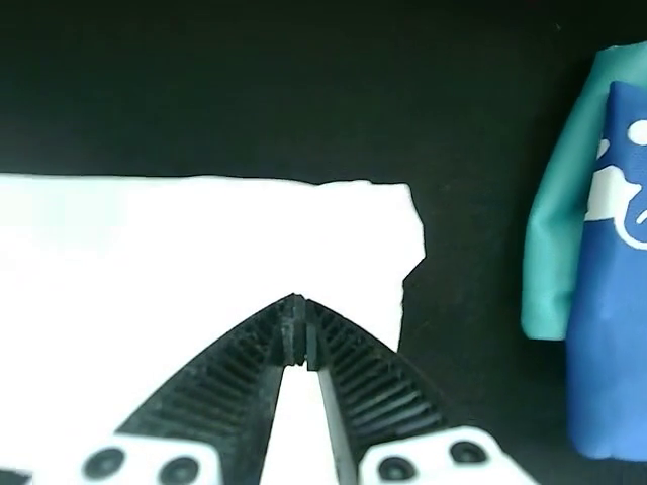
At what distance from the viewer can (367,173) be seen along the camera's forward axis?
0.747 feet

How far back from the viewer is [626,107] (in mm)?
183

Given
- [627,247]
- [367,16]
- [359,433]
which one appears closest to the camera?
[359,433]

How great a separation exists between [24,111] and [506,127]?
23.8cm

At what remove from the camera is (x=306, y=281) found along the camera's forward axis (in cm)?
23.0

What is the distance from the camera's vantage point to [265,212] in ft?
0.75

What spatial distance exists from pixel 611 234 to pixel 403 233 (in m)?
0.09

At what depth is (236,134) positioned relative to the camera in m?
0.23

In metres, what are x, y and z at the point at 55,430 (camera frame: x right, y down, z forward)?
(-0.135, 0.100, 0.235)

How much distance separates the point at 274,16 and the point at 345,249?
11.8 centimetres

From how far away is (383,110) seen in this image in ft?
0.74

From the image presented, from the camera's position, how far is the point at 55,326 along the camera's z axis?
0.23 metres

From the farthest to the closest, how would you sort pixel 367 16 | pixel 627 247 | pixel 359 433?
pixel 367 16 > pixel 627 247 > pixel 359 433

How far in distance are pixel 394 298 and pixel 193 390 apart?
0.15m

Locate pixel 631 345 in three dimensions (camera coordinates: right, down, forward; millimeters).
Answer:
(125, 44, 184)

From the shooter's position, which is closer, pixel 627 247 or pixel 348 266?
pixel 627 247

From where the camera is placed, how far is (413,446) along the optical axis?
77mm

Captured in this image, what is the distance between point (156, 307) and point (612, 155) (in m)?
0.21

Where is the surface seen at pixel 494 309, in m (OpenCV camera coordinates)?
(0.088, 0.037, 0.231)

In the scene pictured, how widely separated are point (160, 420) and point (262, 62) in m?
0.18

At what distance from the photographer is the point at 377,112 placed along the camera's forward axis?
0.742 ft

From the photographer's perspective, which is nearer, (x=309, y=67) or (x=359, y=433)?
(x=359, y=433)

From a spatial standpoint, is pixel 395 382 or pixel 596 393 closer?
pixel 395 382
